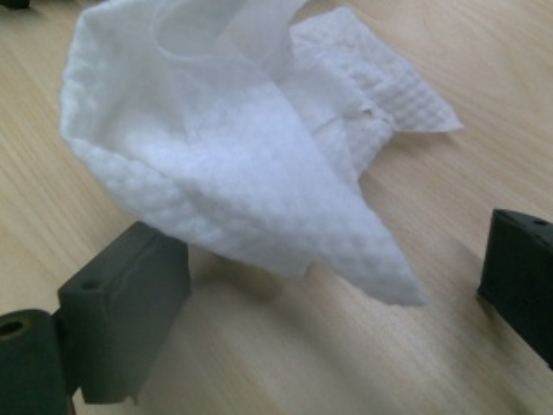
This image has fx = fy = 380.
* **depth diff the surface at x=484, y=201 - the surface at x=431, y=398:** 0.023 m
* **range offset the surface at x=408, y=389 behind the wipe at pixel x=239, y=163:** 0.022 m
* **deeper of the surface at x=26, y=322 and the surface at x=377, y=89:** the surface at x=377, y=89
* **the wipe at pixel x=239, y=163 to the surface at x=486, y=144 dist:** 0.094 m
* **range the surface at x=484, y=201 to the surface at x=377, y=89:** 0.048 m
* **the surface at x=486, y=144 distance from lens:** 0.120 m
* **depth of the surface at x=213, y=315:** 0.100 m
